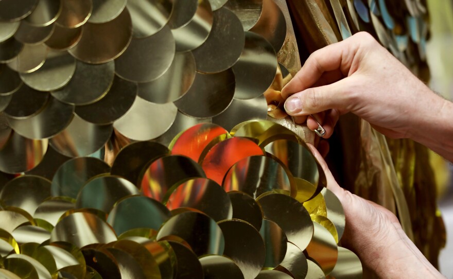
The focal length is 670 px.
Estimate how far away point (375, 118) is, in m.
0.706
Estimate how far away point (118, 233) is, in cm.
57.5
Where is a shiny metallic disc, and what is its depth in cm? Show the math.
Pixel: (258, 176)
Opposite edges: (225, 176), (291, 177)
Size in the image = sqrt((291 - 225)^2 + (177 - 176)^2) = 66 px
Real size ≈ 6.0 cm
Distance from the camera = focal length * real size / size in the image = 670 * 6.0 / 66 = 60.9 cm
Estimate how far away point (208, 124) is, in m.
0.609
